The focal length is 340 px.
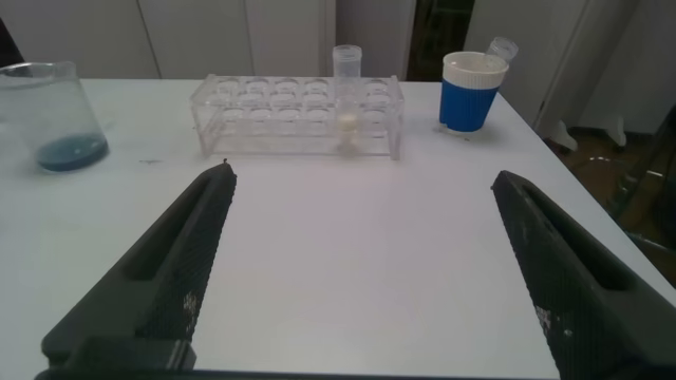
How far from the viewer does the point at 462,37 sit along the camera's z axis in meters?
2.51

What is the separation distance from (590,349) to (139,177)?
1.377 feet

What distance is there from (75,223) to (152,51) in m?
1.29

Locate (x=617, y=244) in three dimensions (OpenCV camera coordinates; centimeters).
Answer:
(25.9, 4.6, 31.2)

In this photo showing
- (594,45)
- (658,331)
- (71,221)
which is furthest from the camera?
(594,45)

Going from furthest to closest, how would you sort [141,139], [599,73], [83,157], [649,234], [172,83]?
[599,73], [649,234], [172,83], [141,139], [83,157]

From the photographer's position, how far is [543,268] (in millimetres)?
93

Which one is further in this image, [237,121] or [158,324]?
[237,121]

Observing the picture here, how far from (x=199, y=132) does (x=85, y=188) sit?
0.13m

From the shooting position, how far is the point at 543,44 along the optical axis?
1379 mm

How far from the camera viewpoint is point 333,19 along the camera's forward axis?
40.33 inches

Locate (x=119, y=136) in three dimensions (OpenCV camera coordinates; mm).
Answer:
(-289, -77, 456)

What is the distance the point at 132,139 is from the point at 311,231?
0.970 ft

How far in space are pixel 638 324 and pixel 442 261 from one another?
0.23 meters

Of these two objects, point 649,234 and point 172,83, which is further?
point 649,234

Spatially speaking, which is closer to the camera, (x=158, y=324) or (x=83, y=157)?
(x=158, y=324)

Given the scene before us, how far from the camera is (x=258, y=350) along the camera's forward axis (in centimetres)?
23.6

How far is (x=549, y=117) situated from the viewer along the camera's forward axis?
1.59 m

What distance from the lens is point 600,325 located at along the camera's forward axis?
0.234 feet

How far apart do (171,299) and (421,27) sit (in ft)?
9.62

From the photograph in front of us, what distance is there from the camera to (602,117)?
5.847 feet

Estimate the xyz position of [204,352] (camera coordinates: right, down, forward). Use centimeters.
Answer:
(-9.1, 10.9, 23.5)

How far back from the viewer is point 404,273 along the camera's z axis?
28.6cm
